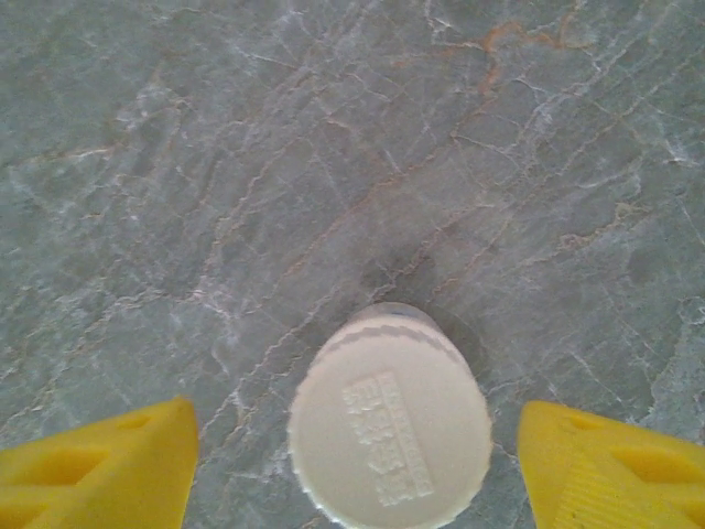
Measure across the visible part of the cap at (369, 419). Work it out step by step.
True size ≈ 4.0 cm
Edge pixels: (290, 419), (489, 419)
Size in pixels = 489 − 290 = 199 px
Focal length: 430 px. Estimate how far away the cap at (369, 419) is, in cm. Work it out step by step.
Depth = focal length × true size / size in pixels = 430 × 4.0 / 199 = 8.6 cm
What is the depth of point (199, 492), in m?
0.172
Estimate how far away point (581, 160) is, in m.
0.163
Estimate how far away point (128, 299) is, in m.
0.178
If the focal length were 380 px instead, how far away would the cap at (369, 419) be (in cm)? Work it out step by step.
Depth = focal length × true size / size in pixels = 380 × 4.0 / 199 = 7.6 cm
